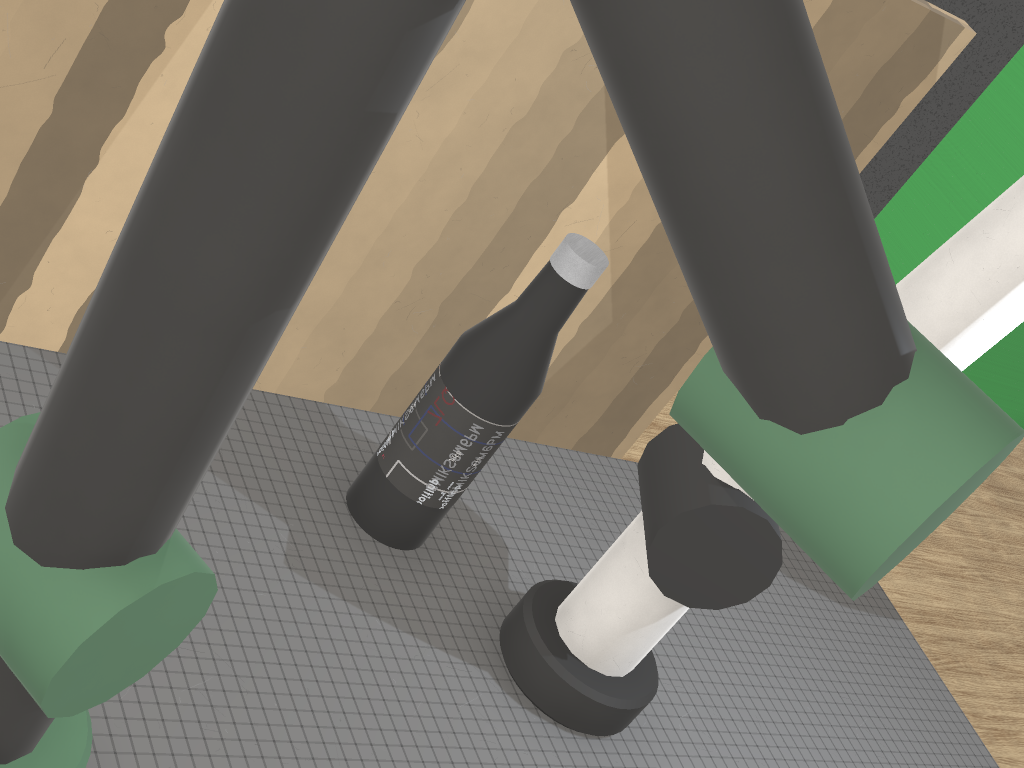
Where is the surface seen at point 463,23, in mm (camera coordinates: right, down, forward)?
(-35, -263, 1226)

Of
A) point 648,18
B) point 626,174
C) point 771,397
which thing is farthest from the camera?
point 626,174

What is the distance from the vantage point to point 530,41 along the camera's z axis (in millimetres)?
1261

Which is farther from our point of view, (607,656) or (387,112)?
(607,656)

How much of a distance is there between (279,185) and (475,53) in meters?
0.741

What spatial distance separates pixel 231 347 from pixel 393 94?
114 mm

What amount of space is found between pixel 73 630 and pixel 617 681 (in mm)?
458

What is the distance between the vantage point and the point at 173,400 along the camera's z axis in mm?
594

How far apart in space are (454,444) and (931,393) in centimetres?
47.4

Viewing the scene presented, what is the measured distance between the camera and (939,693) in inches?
52.19

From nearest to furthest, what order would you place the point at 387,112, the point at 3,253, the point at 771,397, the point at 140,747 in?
1. the point at 387,112
2. the point at 771,397
3. the point at 140,747
4. the point at 3,253

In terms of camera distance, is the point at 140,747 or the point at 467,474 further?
the point at 467,474

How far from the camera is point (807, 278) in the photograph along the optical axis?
1.769 ft

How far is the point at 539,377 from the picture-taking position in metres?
1.003

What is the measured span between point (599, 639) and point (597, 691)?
3.1 centimetres

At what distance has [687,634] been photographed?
1180 mm

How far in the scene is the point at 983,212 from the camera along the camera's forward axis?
891 millimetres

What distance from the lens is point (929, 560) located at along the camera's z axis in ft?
9.940

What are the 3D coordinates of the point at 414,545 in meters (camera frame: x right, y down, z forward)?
(-0.062, 0.103, 1.066)

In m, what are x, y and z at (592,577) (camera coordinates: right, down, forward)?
(0.049, 0.117, 1.019)

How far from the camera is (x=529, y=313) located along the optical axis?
98.3 cm

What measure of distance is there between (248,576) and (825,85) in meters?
0.543

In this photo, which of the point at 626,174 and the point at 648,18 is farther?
the point at 626,174
